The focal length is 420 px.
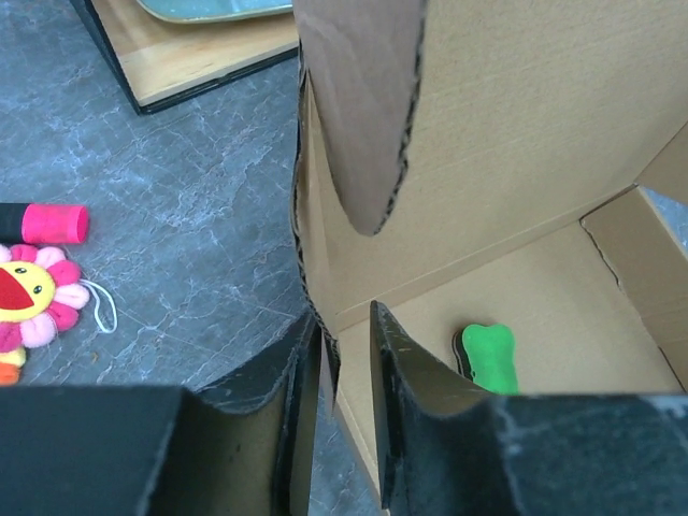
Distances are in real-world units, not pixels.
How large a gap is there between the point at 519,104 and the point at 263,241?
0.665 ft

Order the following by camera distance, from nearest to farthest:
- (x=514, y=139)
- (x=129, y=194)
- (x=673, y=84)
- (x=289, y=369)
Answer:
(x=289, y=369), (x=514, y=139), (x=673, y=84), (x=129, y=194)

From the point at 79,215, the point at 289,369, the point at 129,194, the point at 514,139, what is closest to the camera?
the point at 289,369

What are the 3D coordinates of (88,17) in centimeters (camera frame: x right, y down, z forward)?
(-15.9, -14.7, 25.4)

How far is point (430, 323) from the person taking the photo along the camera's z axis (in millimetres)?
306

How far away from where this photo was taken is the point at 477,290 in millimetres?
321

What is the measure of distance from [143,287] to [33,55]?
8.12 inches

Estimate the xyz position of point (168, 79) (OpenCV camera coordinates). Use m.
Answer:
(-0.138, -0.136, 0.316)

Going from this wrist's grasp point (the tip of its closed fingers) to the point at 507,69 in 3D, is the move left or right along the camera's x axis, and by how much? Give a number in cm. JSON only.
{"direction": "right", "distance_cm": 5.1}

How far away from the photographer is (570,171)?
22.5cm

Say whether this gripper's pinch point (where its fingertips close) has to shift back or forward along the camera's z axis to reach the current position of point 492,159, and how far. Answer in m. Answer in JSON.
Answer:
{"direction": "forward", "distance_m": 0.026}

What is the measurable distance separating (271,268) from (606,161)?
0.726 ft

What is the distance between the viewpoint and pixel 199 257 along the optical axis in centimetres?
29.4

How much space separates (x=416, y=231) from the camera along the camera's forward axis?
20.6 centimetres

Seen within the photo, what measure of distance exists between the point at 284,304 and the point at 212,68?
0.193 metres

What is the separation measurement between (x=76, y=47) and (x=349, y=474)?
1.235 ft

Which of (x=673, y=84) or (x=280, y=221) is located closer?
(x=673, y=84)

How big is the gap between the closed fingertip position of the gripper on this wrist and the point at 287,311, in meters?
0.151

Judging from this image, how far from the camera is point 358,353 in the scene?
0.292 m

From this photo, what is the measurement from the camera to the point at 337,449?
0.272m

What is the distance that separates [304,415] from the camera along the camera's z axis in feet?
0.308

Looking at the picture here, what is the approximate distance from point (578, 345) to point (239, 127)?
1.027 feet

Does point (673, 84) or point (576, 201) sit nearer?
point (673, 84)

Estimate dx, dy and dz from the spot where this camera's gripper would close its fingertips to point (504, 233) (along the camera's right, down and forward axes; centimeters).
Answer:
(9.9, -3.5, 11.6)

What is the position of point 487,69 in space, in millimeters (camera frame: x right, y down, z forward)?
(42, -58, 128)

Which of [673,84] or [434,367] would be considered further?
[673,84]

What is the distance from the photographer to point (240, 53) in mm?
334
